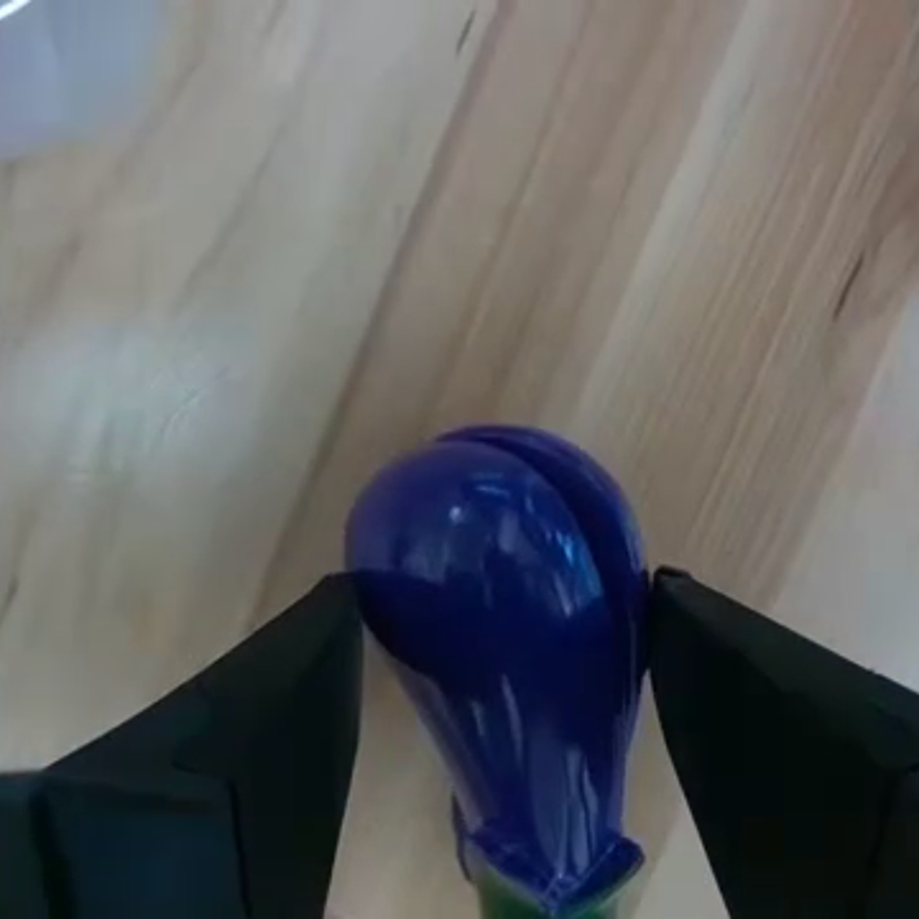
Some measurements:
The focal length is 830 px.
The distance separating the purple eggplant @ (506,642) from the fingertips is 1.3 centimeters.
